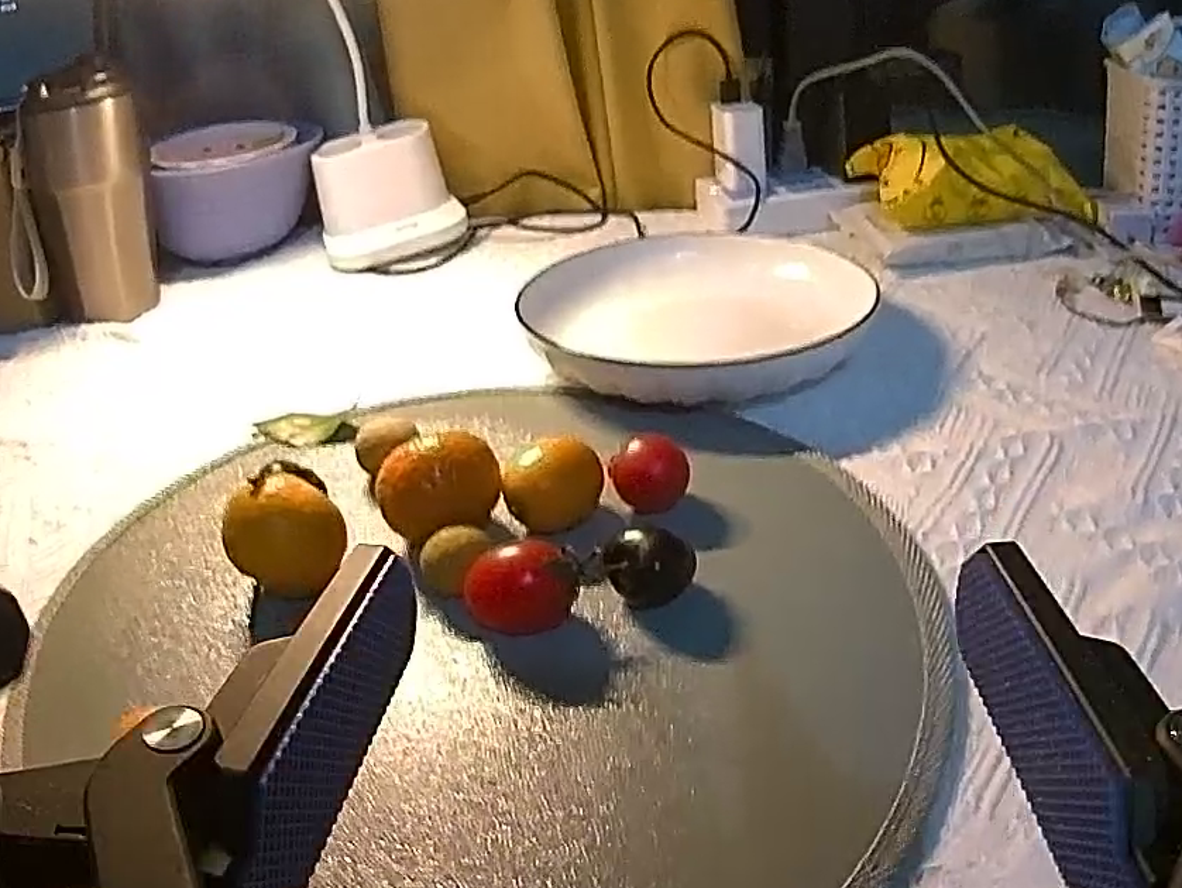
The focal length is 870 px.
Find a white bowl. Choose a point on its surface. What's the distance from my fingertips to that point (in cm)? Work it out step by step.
Where the fingertips would meet: at (692, 560), depth ≈ 12.9 cm
White bowl: at (653, 316), depth ≈ 45.5 cm
Ahead = object depth − fingertip depth = 45.5 − 12.9 = 32.6 cm
Right of the fingertips ≈ -1.7 cm
Down from the fingertips ≈ -3.8 cm
Total distance = √(ahead² + right² + down²) = √(32.6² + (-1.7)² + (-3.8)²) = 32.9 cm
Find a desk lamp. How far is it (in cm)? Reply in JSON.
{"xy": [387, 208], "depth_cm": 58.9}
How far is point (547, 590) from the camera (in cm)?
24.4
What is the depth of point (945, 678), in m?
0.23
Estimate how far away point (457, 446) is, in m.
0.28
